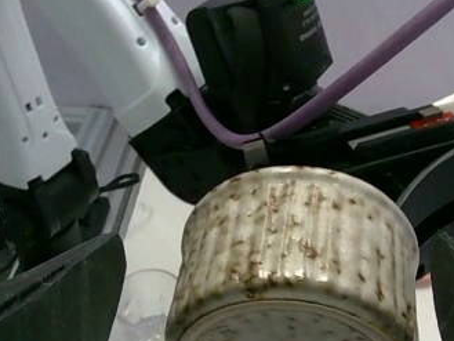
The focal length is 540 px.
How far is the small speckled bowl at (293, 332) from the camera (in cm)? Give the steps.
True span ≈ 6.0 cm
Edges: (174, 296), (414, 296)
Apparent span = 414 - 174 = 240 px
Distance from the camera = focal length · true span / apparent span = 540 · 6.0 / 240 = 13.5 cm
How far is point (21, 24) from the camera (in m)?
0.410
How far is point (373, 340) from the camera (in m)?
0.126
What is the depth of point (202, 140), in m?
0.319
